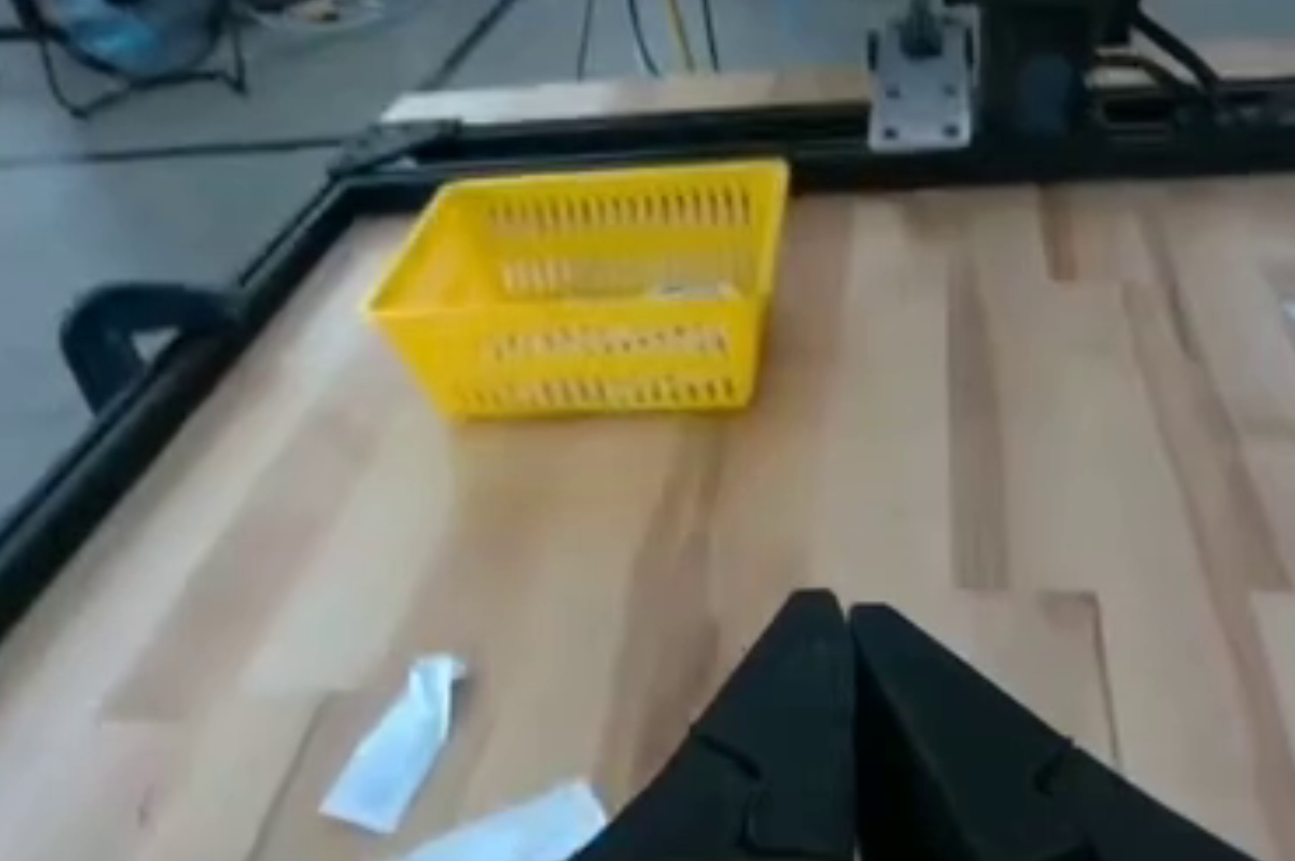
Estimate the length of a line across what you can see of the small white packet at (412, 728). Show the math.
True span ~ 5.7 cm
Edges: (353, 824), (457, 658)
Span in the image = sqrt((457 - 353)**2 + (824 - 658)**2) = 196 px
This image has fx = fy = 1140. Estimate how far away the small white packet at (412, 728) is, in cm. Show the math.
Depth = focal length * true span / span in the image = 1140 * 5.7 / 196 = 33.2 cm
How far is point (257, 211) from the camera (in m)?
2.789
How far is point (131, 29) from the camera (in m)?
3.472
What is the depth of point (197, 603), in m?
0.385
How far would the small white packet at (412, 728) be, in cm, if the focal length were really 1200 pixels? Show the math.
Depth = focal length * true span / span in the image = 1200 * 5.7 / 196 = 34.9 cm
